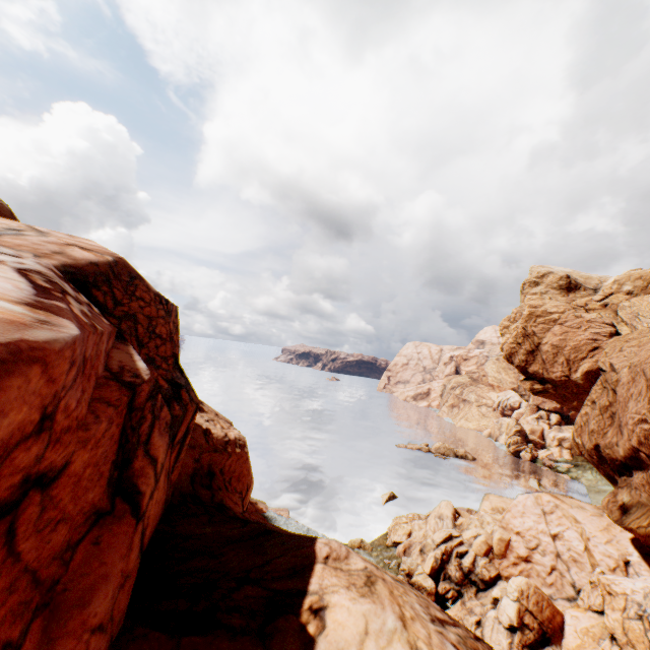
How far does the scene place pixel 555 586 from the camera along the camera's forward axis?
26.1 m

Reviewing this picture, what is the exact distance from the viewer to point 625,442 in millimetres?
19812

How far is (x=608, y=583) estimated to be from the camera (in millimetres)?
21672

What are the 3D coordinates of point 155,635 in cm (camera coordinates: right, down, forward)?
(-319, 585, 613)

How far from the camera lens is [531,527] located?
92.7ft

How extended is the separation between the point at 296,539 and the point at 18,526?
7.44 m

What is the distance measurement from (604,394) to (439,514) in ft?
65.6

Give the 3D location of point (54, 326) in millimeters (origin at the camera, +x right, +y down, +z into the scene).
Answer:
(-3510, 20, 4215)

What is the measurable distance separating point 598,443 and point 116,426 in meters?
30.6

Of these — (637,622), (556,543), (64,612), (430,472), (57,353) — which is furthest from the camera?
(430,472)

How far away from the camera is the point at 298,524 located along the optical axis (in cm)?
3800

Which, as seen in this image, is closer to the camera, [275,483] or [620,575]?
[620,575]

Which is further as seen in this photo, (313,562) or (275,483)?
(275,483)

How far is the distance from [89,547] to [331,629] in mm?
5170

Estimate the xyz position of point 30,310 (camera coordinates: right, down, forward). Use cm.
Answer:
(-394, -20, 436)

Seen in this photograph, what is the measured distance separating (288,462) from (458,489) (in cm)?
2920

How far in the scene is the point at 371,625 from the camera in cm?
716

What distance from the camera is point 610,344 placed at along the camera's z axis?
26891 millimetres

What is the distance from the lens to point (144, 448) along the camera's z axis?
7484 mm

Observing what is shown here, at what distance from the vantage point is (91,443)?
554 centimetres

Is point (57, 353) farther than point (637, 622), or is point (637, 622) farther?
point (637, 622)

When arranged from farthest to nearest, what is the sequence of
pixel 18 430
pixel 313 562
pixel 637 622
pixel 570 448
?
pixel 570 448, pixel 637 622, pixel 313 562, pixel 18 430

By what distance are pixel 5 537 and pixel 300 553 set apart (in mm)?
6978
